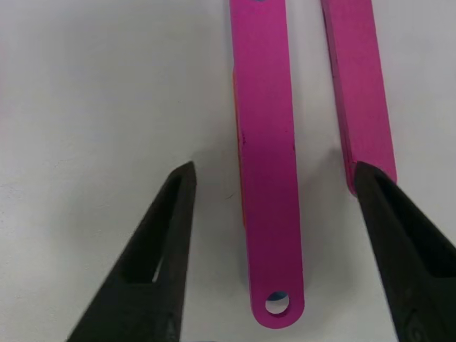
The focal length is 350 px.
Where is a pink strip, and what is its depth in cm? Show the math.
Location: (258, 14)
Edge pixels: (240, 163), (295, 160)
Size in the image = sqrt((295 - 240)**2 + (163 - 160)**2) = 55 px
Actual size ~ 2.0 cm
Distance from the camera = focal length * actual size / size in the image = 350 * 2.0 / 55 = 12.7 cm
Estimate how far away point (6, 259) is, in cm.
11.8
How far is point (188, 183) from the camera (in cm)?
11.4
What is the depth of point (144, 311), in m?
0.07
